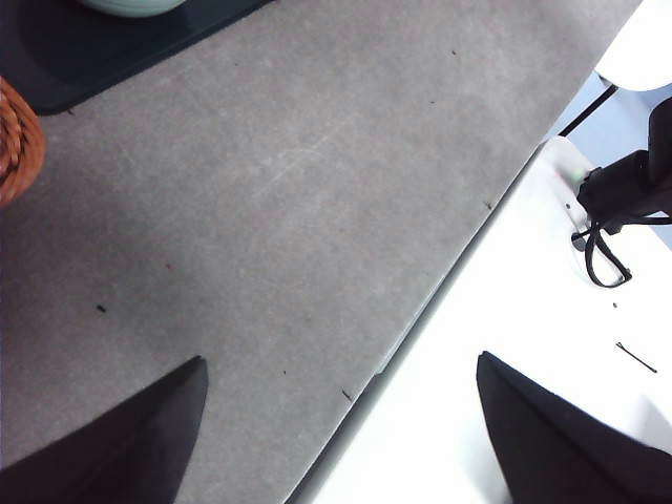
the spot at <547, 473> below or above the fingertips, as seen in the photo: Below.
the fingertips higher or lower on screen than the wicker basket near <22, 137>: Lower.
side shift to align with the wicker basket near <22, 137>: Left 15 cm.
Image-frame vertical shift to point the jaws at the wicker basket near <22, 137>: Up.
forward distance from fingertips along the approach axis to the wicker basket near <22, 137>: 12 cm.
